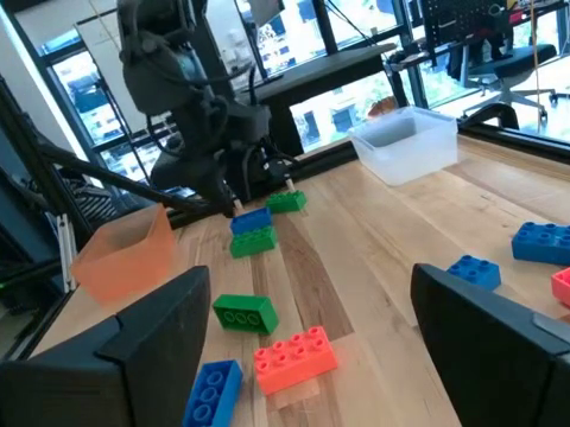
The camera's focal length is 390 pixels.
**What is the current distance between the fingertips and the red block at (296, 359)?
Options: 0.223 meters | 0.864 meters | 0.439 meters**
0.223 meters

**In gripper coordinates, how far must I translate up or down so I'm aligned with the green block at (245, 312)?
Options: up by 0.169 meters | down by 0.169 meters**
down by 0.169 meters

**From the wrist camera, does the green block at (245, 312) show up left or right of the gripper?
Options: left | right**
left

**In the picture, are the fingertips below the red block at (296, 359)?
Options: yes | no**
no

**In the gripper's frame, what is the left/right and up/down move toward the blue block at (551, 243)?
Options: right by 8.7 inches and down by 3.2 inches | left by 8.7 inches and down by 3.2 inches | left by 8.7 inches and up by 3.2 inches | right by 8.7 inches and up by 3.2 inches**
right by 8.7 inches and down by 3.2 inches

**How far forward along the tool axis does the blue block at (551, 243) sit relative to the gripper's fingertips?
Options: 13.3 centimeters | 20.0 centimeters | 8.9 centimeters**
20.0 centimeters

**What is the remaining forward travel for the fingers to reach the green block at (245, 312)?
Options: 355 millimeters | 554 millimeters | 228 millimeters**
228 millimeters

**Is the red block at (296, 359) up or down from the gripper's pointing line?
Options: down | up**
down

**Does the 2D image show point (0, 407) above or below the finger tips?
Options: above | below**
below

